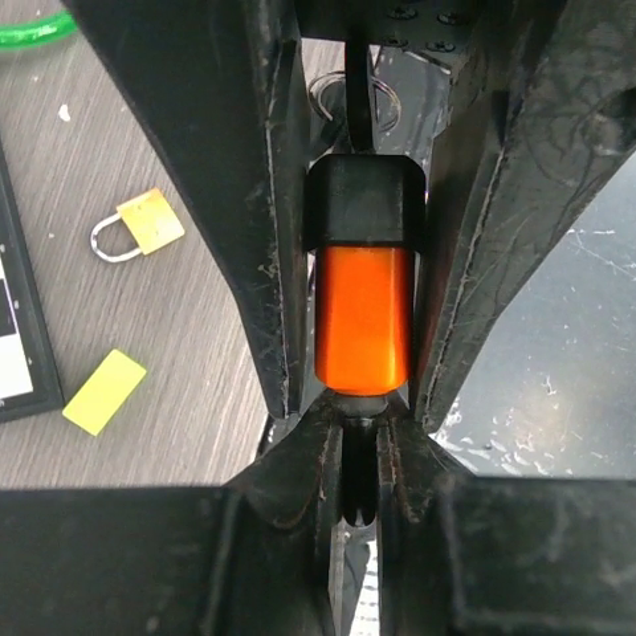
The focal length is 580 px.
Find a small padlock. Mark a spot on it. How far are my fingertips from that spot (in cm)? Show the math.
Where the fingertips would meet: pixel (356, 390), depth: about 14.9 cm
Small padlock: pixel (147, 215), depth: about 38.3 cm
Ahead = object depth - fingertip depth = 38.3 - 14.9 = 23.4 cm
Right of the fingertips: about -14.5 cm
Down from the fingertips: about -8.8 cm
Straight-line distance = sqrt(ahead^2 + right^2 + down^2) = sqrt(23.4^2 + (-14.5)^2 + (-8.8)^2) = 28.9 cm
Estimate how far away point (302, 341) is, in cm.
10.7
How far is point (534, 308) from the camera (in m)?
0.489
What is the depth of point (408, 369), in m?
0.108
